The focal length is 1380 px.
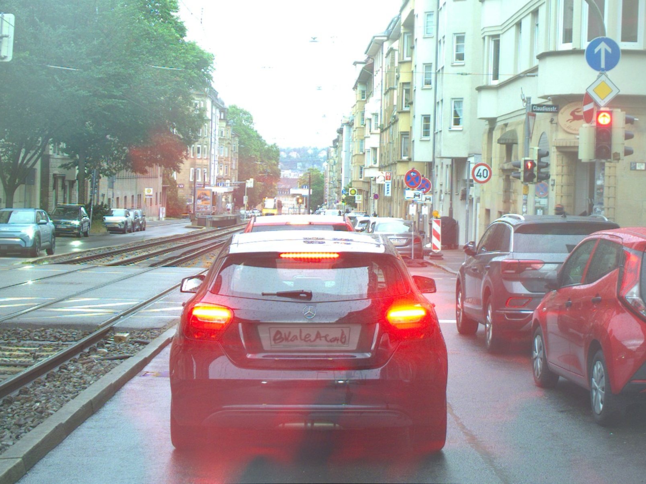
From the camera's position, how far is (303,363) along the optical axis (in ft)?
27.6

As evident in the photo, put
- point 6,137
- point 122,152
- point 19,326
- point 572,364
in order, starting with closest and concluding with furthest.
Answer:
point 572,364
point 19,326
point 6,137
point 122,152

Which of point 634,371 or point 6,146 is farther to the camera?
point 6,146

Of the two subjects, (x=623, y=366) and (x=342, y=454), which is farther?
(x=623, y=366)

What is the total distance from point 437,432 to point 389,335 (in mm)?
647

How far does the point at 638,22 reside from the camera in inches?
1562

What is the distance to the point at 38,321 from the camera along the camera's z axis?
17996mm

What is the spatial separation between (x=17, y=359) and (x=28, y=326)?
246 cm

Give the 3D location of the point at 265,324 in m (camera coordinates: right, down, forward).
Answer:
(-0.35, 0.50, 8.39)

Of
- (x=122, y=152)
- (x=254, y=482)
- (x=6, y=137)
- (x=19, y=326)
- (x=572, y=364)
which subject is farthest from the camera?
(x=122, y=152)

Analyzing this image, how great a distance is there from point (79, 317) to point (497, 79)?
32.7 metres

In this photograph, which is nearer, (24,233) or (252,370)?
(252,370)

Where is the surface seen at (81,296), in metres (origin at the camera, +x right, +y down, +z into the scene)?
(-4.04, 0.91, 23.21)

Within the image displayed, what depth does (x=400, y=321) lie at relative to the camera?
8.48 metres

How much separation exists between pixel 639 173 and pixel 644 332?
25.9 metres

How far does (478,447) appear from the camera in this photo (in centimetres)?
913

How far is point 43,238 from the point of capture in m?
44.3

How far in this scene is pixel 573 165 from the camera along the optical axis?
36004mm

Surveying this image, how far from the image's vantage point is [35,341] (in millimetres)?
17130

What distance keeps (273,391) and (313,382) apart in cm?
25

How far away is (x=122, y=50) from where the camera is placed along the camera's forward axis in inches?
2339

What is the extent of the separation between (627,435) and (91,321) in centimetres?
960

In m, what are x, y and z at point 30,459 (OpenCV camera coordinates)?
(-1.73, 1.28, 8.20)
